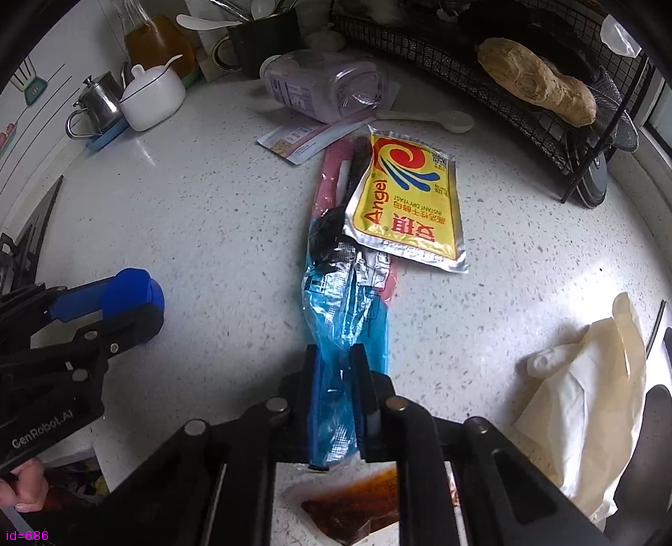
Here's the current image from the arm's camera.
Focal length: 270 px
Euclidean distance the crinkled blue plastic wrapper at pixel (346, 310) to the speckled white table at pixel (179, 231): 133 millimeters
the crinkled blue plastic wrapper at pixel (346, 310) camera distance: 120 millimeters
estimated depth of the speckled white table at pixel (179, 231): 165 millimeters
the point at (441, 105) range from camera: 199 millimeters
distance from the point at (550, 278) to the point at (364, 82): 180 millimeters
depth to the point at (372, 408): 73 millimeters
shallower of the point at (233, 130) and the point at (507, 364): the point at (507, 364)
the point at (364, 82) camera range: 153 millimeters
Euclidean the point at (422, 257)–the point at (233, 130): 204 millimeters
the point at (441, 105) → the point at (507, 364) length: 222 millimeters
